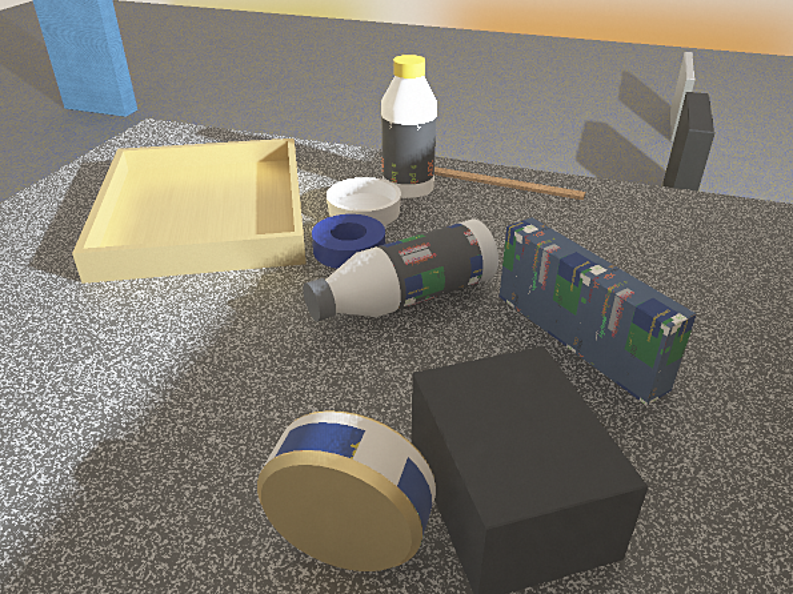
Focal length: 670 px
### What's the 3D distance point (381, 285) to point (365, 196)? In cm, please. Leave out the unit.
21

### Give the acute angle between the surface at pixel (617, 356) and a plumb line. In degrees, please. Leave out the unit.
0

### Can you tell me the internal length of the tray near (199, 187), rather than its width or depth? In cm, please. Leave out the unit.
20

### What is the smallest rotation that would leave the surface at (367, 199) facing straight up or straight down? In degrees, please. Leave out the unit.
2

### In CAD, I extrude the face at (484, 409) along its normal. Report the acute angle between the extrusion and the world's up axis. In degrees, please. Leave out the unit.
0

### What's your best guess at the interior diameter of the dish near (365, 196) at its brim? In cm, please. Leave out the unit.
6

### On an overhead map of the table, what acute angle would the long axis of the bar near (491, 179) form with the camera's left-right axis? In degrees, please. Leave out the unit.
22

